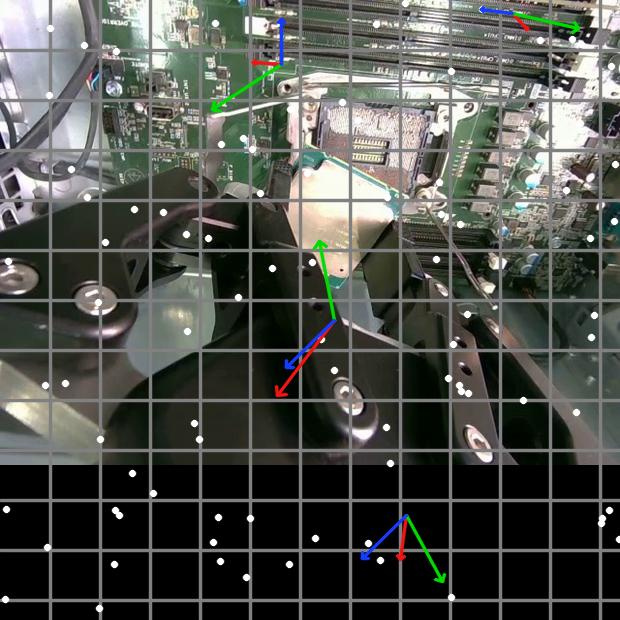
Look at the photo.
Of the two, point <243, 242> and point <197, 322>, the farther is point <197, 322>.
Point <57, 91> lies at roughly 8.2 inches from the camera.
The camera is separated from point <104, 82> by 7.6 inches.
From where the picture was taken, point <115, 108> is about 7.8 inches away.
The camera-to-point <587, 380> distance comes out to 8.1 inches.
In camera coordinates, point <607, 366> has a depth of 8.0 inches.
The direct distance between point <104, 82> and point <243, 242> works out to 5.5 inches.
